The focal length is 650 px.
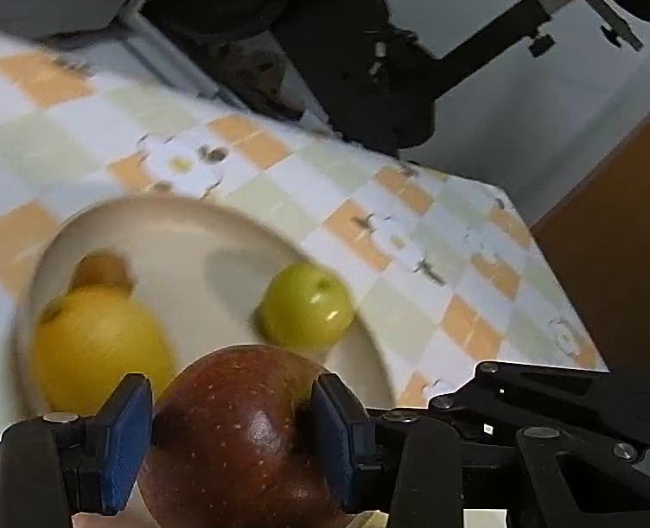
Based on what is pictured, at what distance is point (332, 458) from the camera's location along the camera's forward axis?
0.124 m

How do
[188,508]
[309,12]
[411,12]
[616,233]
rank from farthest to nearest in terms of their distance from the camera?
[411,12]
[309,12]
[616,233]
[188,508]

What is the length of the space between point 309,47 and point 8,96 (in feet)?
3.393

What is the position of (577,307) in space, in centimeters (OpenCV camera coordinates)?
(39.4, 6.8, 94.8)

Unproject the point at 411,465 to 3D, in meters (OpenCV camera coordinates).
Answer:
(0.013, 0.030, 0.093)

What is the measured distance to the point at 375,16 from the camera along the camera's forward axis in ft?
3.619

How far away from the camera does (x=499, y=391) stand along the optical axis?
215mm

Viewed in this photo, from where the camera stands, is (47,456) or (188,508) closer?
(47,456)

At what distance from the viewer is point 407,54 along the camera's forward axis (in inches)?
46.96

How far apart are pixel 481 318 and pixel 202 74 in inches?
39.38

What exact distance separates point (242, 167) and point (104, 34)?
1.054m

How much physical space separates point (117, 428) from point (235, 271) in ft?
0.804

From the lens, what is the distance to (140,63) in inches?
52.00

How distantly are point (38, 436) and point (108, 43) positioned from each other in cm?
136.4

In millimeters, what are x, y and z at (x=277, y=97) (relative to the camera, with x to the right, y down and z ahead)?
(-110, -400, 1516)

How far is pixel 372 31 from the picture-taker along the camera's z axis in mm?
1143

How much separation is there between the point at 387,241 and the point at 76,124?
24.1cm

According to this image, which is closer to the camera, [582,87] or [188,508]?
[188,508]

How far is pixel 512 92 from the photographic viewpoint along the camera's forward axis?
1423 millimetres

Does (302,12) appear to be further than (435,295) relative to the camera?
Yes

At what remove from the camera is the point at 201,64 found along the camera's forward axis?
138.4cm

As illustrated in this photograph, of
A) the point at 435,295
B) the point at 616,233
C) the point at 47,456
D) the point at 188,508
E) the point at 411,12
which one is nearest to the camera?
the point at 47,456

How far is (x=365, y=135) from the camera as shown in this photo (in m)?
1.325
